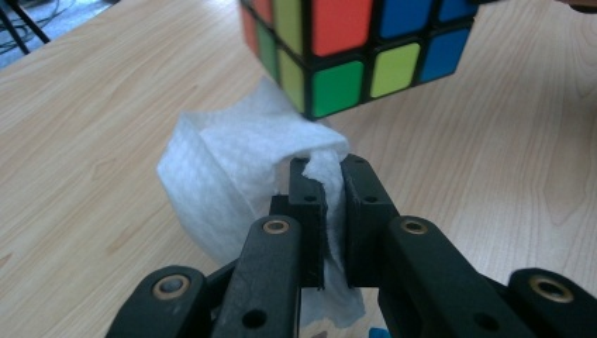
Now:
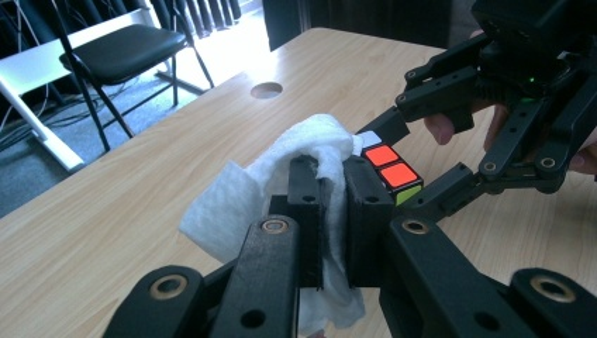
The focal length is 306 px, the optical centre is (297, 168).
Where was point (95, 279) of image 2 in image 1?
out of view
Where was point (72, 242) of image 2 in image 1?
out of view
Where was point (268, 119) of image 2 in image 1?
[214, 23]
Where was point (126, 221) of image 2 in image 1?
[24, 156]
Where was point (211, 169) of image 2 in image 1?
[140, 87]
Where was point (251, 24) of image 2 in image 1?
out of view
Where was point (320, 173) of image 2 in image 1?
moved
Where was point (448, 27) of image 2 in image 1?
out of view
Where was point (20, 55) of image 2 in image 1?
out of view
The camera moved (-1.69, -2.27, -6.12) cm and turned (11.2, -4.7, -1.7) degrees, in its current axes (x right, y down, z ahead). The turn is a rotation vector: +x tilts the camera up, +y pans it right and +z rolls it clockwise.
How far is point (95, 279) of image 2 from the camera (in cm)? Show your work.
In image 1: out of view, so can't triangulate
Estimated depth ≈ 26.7 cm
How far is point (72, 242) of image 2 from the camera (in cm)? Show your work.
In image 1: out of view, so can't triangulate
Estimated depth ≈ 29.8 cm
